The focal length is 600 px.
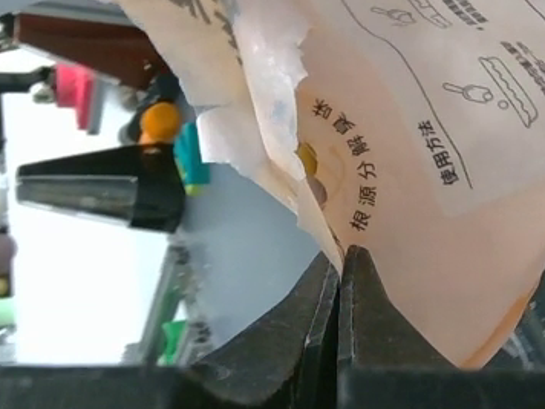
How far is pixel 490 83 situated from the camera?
16.1cm

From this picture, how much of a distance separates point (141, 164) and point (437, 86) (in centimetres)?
71.2

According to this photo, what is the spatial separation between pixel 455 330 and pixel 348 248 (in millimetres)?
41

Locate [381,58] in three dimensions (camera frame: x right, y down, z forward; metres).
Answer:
(0.031, -0.041, 0.167)

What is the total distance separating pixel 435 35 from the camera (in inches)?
6.75

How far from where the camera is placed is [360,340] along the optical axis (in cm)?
8.5

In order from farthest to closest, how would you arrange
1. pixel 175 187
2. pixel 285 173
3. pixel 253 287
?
pixel 175 187 → pixel 253 287 → pixel 285 173

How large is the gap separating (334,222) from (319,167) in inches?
0.53

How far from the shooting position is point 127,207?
82.8 cm

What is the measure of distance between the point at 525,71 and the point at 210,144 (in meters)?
0.091

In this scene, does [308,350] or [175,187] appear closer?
[308,350]

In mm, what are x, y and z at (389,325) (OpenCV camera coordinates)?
(18, 18, 91)

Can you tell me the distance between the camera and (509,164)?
6.04 inches

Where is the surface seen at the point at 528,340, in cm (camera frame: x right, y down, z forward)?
(13.5, 7.2, 30.3)

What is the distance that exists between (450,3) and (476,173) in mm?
59

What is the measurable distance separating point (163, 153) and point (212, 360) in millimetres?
795

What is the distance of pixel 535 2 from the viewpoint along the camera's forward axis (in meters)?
0.173

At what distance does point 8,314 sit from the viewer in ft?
7.293

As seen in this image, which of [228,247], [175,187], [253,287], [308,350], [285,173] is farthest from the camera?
[175,187]

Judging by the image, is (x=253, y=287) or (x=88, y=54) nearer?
(x=253, y=287)

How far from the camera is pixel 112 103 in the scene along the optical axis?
1421mm

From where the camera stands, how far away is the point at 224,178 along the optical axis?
0.717 meters

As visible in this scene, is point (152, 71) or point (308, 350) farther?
point (152, 71)
